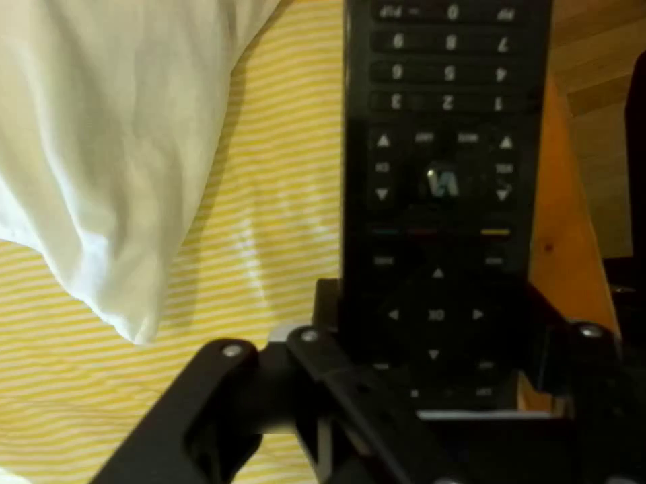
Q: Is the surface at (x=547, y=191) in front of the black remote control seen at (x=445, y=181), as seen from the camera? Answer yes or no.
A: No.
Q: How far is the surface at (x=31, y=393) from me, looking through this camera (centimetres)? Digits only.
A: 39.7
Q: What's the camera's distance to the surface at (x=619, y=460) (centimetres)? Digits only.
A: 7.3
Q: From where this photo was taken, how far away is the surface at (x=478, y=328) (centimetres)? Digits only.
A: 14.2
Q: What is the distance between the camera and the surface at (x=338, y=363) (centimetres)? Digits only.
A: 10.8
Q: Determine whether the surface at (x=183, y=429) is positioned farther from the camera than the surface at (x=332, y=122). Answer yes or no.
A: No.
